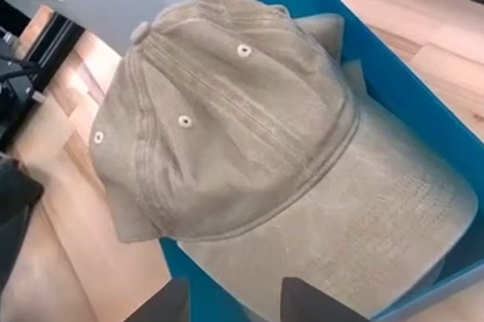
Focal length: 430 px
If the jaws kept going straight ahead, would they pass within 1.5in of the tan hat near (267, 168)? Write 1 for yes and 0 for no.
1
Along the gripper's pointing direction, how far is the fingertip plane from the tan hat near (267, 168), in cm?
about 13.2cm
